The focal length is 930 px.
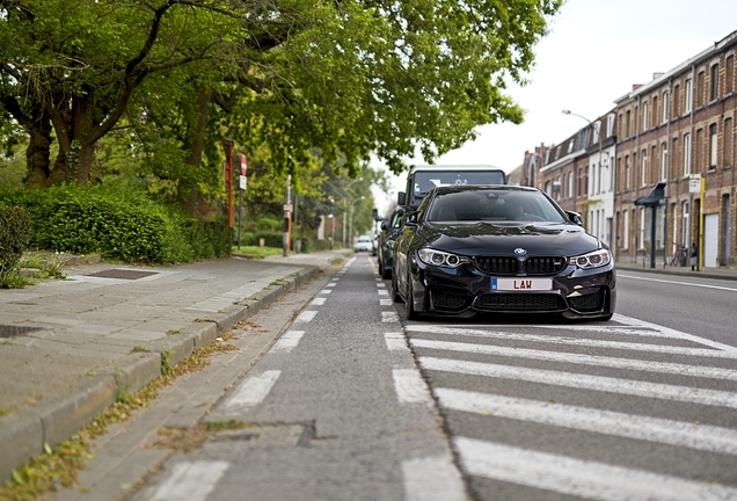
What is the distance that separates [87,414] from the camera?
473 centimetres

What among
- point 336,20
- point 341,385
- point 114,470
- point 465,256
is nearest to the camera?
point 114,470

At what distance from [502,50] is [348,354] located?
20627 mm

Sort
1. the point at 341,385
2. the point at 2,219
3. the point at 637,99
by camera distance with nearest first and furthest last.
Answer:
the point at 341,385, the point at 2,219, the point at 637,99

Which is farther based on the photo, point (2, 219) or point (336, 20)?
point (336, 20)

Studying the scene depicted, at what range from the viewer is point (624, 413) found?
16.6ft

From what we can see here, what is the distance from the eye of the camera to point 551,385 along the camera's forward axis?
591 cm

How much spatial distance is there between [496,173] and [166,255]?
7438 mm

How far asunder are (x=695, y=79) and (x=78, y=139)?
31.9m

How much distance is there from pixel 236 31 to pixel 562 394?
546 inches

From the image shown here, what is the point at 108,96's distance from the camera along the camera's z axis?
21.1 m

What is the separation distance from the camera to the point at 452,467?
12.7 feet

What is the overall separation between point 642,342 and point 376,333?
8.07 ft

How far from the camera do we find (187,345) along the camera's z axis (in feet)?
23.7

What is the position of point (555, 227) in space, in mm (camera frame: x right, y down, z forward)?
(2070, -250, 10234)

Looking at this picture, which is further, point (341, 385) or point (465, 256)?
point (465, 256)

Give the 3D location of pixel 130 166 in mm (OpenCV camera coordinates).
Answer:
(-9442, -3331, 36688)

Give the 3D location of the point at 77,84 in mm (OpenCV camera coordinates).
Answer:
(-5916, -3375, 18781)

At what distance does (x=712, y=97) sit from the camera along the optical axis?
135 ft

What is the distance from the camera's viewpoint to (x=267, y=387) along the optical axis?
588 cm

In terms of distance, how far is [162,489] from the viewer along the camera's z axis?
143 inches

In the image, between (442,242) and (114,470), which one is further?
(442,242)

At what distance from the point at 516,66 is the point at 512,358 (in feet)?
71.0
